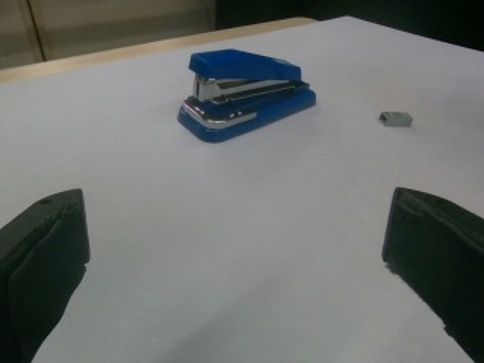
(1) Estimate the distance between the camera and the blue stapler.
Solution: Estimated at 11.1 in.
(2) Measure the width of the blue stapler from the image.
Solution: It measures about 2.5 in.
